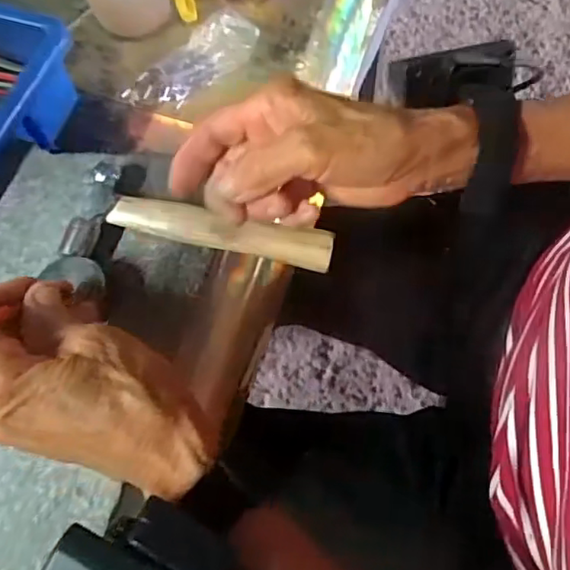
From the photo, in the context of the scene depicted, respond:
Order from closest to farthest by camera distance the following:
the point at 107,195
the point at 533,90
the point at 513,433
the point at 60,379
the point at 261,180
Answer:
the point at 60,379
the point at 261,180
the point at 513,433
the point at 107,195
the point at 533,90

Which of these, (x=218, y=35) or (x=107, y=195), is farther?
(x=218, y=35)

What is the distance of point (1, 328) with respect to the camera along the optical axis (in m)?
0.27

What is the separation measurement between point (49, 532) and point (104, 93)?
1.011 feet

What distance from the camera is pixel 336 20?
475 millimetres

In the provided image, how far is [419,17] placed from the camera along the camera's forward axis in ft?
3.63

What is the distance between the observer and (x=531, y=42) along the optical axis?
106.6 cm

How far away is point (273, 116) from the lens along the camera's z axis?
27.2 cm

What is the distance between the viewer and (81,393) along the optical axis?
246 millimetres

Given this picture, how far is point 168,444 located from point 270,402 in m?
0.68

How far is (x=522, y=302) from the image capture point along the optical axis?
0.36 metres

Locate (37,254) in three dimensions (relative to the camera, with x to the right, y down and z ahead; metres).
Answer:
(-0.140, -0.021, 0.363)

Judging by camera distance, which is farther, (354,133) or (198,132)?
(198,132)

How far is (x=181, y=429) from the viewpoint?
0.25 meters

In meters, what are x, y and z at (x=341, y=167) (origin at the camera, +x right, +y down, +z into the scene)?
(0.026, -0.053, 0.256)

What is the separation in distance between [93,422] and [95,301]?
9.4 centimetres

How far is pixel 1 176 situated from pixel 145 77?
142 millimetres

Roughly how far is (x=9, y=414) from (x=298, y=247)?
0.16 meters

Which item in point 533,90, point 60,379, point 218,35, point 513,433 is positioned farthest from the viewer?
point 533,90

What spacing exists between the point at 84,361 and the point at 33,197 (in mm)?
165

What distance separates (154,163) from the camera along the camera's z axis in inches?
14.93

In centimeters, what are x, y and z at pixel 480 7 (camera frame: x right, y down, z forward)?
(40.4, -57.6, 111.1)

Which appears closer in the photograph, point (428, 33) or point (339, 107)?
point (339, 107)
